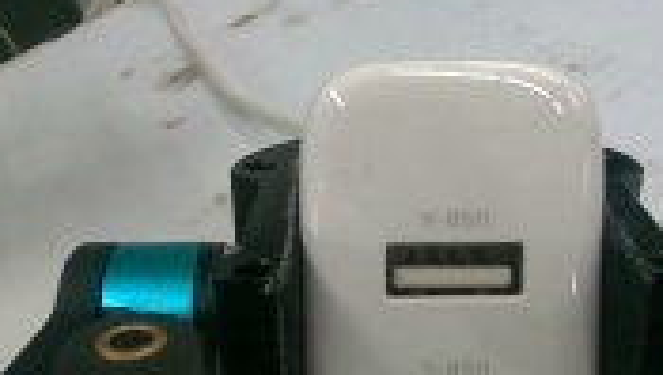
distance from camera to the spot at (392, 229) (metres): 0.090
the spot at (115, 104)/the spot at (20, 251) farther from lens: spot at (115, 104)
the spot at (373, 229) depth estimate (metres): 0.091
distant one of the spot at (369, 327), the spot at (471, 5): spot at (471, 5)
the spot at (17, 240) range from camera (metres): 0.399
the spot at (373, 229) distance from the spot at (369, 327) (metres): 0.011
